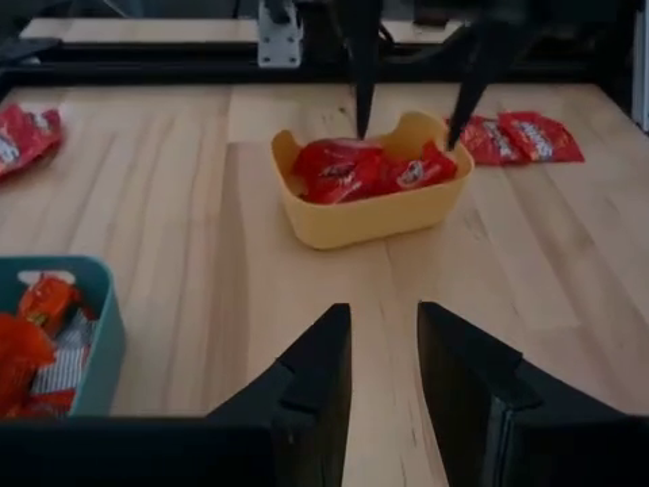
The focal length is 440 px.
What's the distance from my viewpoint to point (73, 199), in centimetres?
39.2 centimeters
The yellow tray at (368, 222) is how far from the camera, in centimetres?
34.8 centimeters
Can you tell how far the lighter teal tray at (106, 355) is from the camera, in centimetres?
25.7 centimeters
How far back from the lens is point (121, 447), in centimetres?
3.6 centimeters
